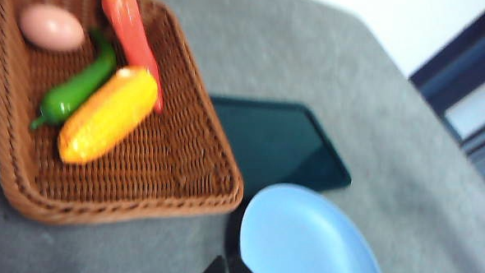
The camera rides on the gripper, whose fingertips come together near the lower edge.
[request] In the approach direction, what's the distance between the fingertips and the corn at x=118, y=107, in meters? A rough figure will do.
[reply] 0.23 m
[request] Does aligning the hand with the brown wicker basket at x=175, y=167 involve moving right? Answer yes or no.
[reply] no
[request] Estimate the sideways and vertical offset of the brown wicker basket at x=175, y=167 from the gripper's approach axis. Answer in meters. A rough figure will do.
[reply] 0.06 m to the left and 0.06 m down
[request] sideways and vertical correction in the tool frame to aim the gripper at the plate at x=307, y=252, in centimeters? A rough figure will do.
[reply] 9 cm to the right and 17 cm down
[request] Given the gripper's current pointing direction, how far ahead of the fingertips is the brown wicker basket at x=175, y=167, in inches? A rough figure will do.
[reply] 11 in
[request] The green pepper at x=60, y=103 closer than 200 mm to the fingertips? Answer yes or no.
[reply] no
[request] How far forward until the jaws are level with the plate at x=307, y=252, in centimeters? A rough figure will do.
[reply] 28 cm
